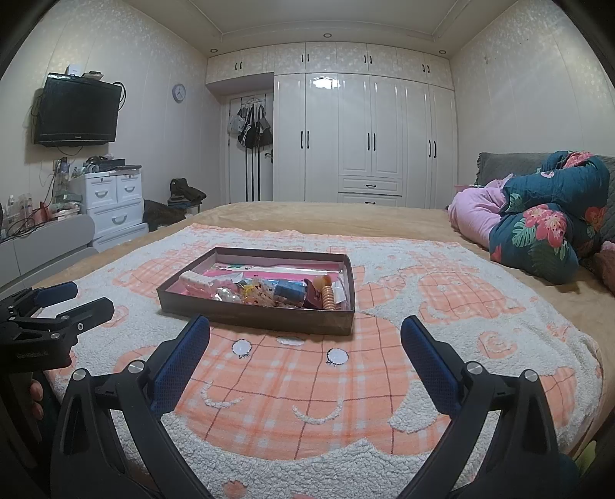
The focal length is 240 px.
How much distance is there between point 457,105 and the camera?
213.9cm

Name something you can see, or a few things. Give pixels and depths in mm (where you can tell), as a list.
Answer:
- wall television (77, 111)
- shallow dark box (253, 315): 300 mm
- blanket (307, 391): 199 mm
- orange spiral tie (328, 297)

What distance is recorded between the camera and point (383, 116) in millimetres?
2407

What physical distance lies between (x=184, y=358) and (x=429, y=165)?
10.201 feet

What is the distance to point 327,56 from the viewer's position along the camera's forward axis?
7.291ft

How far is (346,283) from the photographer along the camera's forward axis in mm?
426

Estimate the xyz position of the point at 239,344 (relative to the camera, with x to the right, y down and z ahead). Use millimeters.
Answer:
(-82, 114, 269)

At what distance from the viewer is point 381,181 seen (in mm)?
2652

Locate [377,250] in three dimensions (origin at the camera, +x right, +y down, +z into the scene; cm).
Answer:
(19.4, -0.5, 61.5)

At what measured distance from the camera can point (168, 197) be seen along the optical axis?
2.252m

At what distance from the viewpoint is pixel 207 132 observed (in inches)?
111.38

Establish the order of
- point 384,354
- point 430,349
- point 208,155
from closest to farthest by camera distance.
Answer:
point 430,349, point 384,354, point 208,155

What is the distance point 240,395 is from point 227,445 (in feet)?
0.187

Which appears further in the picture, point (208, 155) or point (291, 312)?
point (208, 155)

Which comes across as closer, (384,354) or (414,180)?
(384,354)

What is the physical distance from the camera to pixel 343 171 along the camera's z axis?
267.8cm

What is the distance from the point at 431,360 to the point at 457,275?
1.614ft

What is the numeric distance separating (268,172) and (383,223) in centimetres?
260.6
